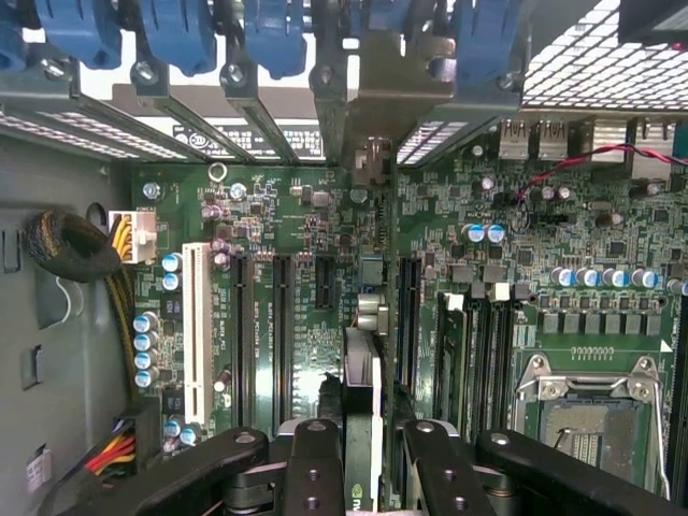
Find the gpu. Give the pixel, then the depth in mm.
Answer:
[360,388], 126 mm

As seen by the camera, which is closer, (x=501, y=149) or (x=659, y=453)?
(x=501, y=149)

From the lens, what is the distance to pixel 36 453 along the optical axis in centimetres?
15.5

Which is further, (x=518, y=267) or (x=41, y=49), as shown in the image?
(x=518, y=267)

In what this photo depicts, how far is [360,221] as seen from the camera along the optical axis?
207 mm

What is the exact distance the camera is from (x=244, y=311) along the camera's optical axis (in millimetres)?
209

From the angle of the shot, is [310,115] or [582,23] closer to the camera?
[582,23]

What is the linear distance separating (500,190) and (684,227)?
0.312ft

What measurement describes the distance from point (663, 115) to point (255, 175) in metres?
0.177

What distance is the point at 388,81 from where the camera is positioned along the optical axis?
0.093 metres

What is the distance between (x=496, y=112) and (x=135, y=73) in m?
0.083

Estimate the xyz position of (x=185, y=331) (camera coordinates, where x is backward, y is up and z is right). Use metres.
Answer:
(-0.199, -0.032, -0.074)

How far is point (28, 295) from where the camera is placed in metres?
0.149

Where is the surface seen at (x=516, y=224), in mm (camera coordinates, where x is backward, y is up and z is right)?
(-207, 19, 85)

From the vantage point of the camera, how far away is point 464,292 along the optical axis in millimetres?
207

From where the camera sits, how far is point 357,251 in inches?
8.19

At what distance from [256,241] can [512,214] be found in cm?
12.6

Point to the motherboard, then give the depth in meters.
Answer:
(281, 215), 0.206 meters

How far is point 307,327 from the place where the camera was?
0.211 m
